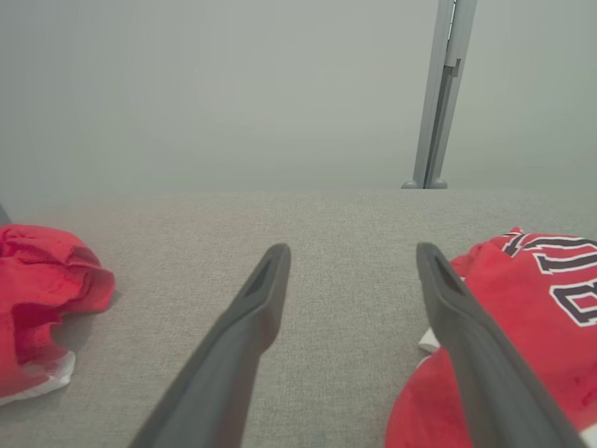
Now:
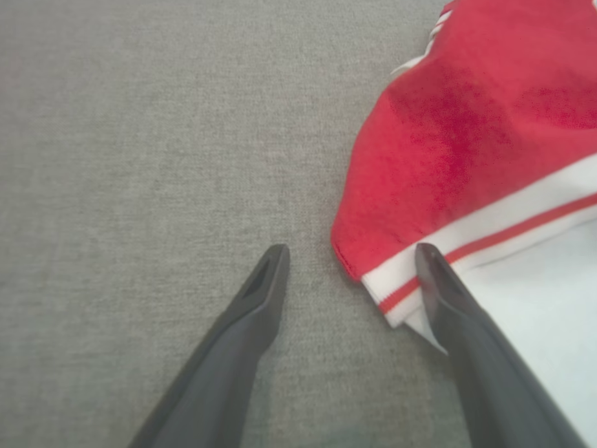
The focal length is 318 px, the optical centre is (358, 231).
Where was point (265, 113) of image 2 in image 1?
[330, 366]
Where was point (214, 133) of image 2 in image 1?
[295, 387]
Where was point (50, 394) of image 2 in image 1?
out of view
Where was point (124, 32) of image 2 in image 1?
[230, 288]
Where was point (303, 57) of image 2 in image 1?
[354, 306]
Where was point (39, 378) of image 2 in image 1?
out of view
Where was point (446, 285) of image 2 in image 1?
on the gripper
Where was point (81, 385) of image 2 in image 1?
out of view
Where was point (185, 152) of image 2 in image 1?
[276, 406]
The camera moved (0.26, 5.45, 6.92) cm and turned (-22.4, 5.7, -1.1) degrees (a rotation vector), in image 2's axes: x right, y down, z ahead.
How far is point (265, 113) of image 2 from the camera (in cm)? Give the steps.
In image 1: (330, 366)
Lens distortion: small
Without the rotation = (330, 366) rotated by (22.4, -5.7, 1.1) degrees = (300, 234)
Parallax in y = 234 − 113 = 121 px
Pixels from centre = 234 − 231 = 3 px
Depth = (focal length × move down − pixels from centre × move ahead) / parallax = (318 × 5.45 − 3 × 6.92) / 121 = (1733.1 − 20.76) / 121 = 1712.34 / 121 = 14.2 cm
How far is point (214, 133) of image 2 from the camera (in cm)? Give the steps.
In image 1: (295, 387)
Lens distortion: small
Without the rotation = (295, 387) rotated by (22.4, -5.7, 1.1) degrees = (268, 252)
Parallax in y = 252 − 133 = 119 px
Pixels from centre = 252 − 231 = 21 px
Depth = (focal length × move down − pixels from centre × move ahead) / parallax = (318 × 5.45 − 21 × 6.92) / 119 = (1733.1 − 145.32) / 119 = 1587.78 / 119 = 13.3 cm
